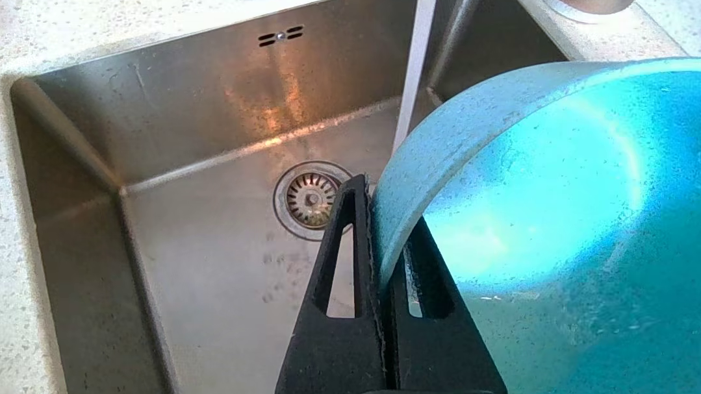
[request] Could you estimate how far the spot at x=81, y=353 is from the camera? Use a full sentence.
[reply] The spot at x=81, y=353 appears at a camera distance of 11.8 in.
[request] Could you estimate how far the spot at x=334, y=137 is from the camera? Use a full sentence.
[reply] The spot at x=334, y=137 appears at a camera distance of 24.3 in.
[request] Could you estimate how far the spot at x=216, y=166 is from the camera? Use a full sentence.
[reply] The spot at x=216, y=166 appears at a camera distance of 22.7 in.
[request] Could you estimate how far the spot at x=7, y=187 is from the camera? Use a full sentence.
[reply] The spot at x=7, y=187 appears at a camera distance of 12.1 in.
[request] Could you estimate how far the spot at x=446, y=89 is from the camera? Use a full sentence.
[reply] The spot at x=446, y=89 appears at a camera distance of 24.6 in.
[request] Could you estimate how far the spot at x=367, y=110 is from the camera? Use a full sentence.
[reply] The spot at x=367, y=110 appears at a camera distance of 25.1 in.
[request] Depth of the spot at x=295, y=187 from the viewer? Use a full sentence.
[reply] Looking through the camera, the spot at x=295, y=187 is about 22.7 in away.
